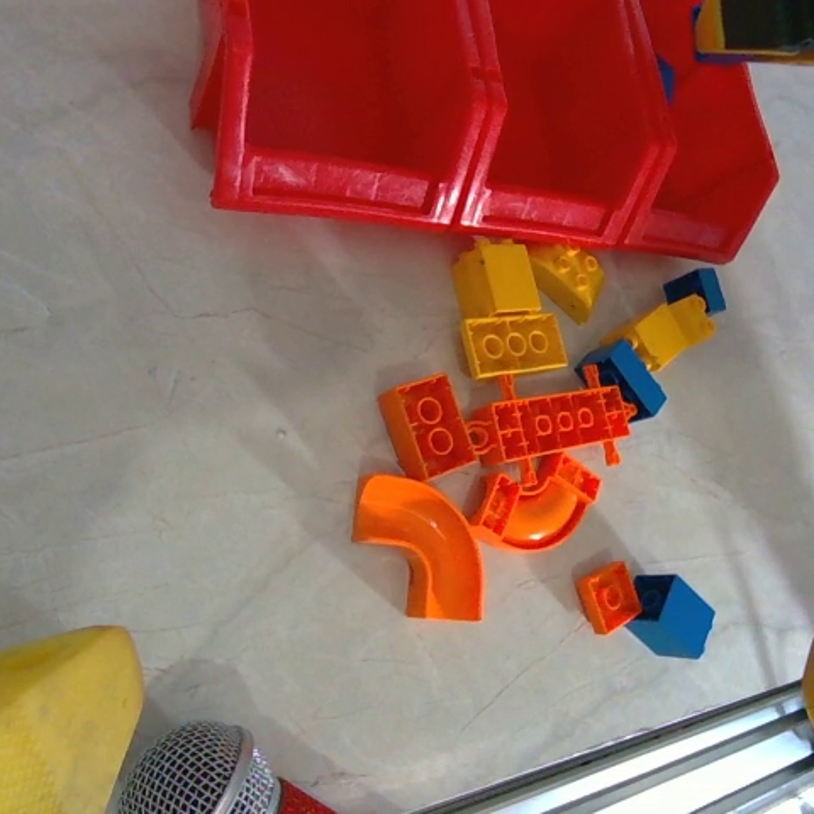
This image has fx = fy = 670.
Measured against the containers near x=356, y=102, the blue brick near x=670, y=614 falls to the right in the image.
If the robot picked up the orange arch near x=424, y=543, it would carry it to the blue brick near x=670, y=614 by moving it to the right in the frame.
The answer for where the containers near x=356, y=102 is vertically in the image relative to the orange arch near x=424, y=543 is up.
